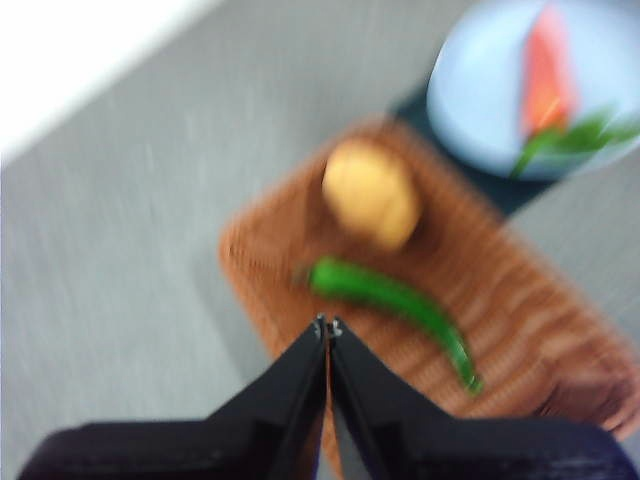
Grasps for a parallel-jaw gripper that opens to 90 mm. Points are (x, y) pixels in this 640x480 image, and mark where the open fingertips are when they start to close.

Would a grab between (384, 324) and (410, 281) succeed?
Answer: Yes

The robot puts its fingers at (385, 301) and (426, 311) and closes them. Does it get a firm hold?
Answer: No

